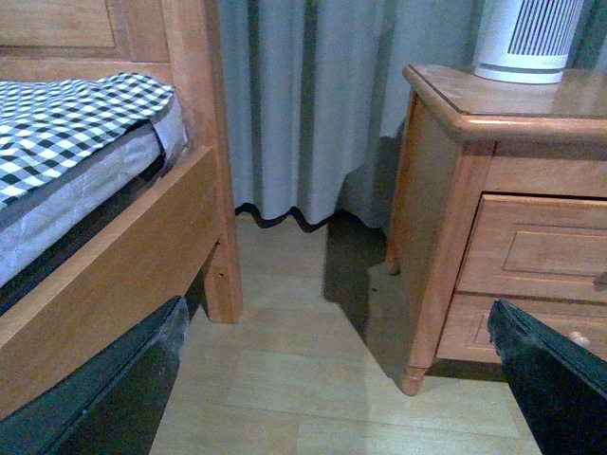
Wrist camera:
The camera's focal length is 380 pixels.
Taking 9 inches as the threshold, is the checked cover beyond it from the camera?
Yes

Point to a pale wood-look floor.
(303, 379)

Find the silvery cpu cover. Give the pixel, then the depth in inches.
I can't spot any silvery cpu cover.

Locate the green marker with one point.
I don't see any green marker in this image.

